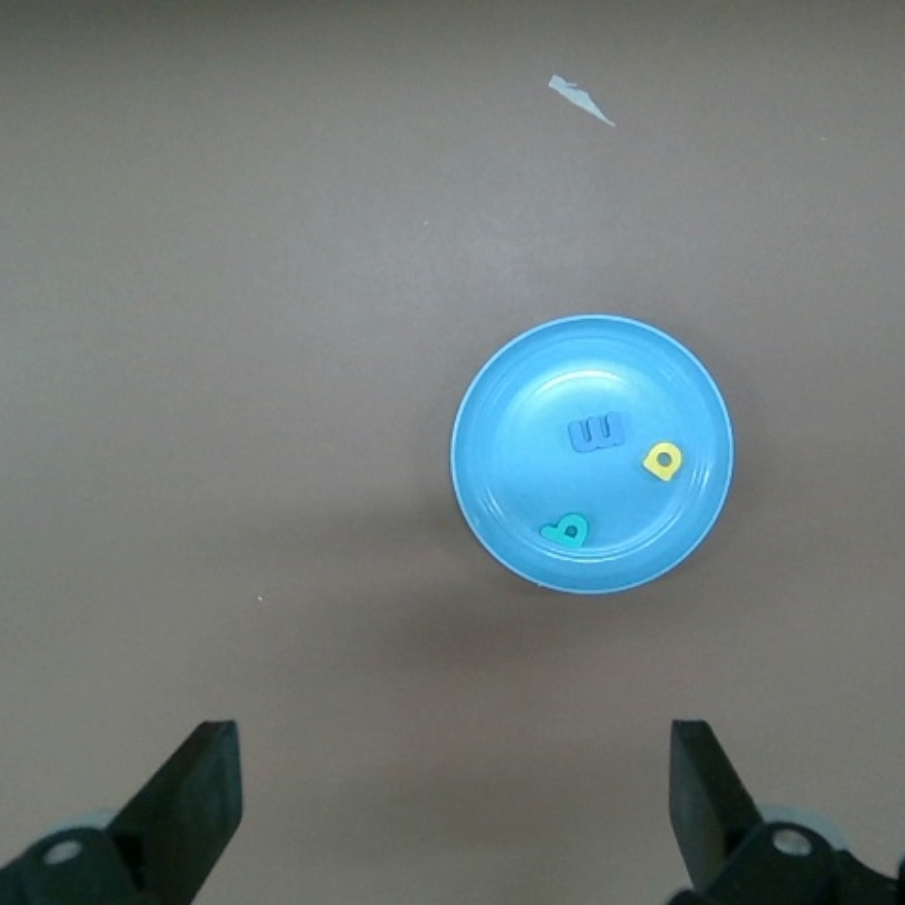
Pointing the TCP at the blue plate @ <592, 438> means moving it in the image up.
The forward offset of the blue plate @ <592, 438> from the gripper's fingertips along the tool axis is 36.9 cm.
For alignment with the blue plate @ <592, 438>, the direction of travel is right.
